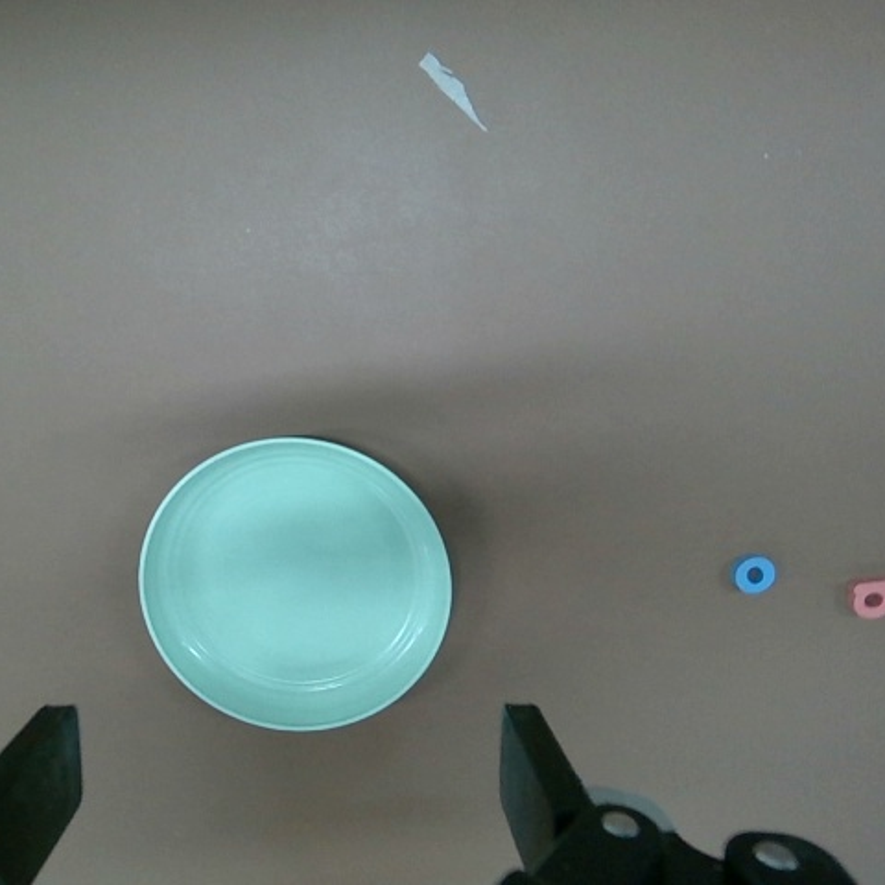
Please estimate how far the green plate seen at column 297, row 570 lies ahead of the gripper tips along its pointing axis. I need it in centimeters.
about 30.7 cm
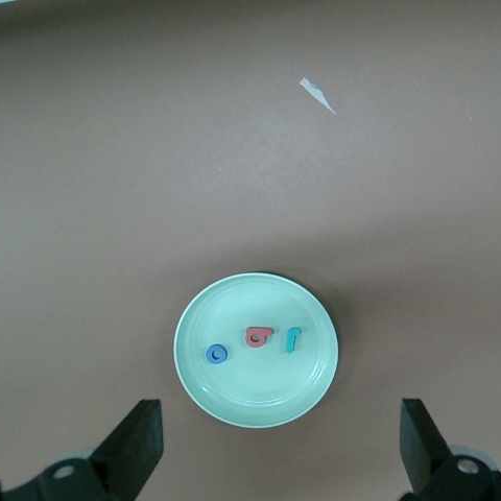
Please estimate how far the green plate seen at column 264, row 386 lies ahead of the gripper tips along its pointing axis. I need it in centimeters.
about 34.5 cm
